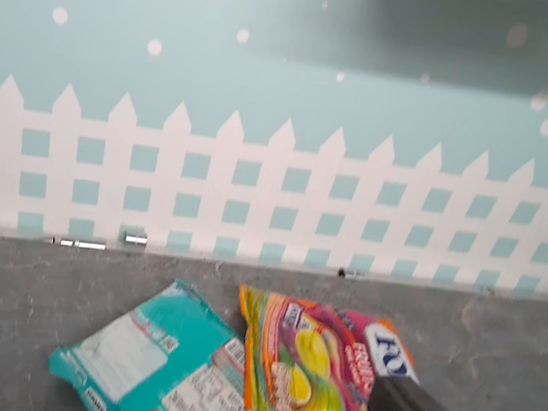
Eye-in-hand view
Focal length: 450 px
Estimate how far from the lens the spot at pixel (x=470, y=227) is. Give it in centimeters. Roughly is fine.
67 centimeters.
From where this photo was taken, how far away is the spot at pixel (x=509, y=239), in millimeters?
693 millimeters.
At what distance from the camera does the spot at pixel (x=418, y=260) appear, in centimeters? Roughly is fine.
67 centimeters.
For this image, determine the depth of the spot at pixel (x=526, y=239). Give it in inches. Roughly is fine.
28 inches.
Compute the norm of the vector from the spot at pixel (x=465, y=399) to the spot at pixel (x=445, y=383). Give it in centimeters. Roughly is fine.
2 centimeters.
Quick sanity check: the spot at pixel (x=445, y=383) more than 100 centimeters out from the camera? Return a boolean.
False
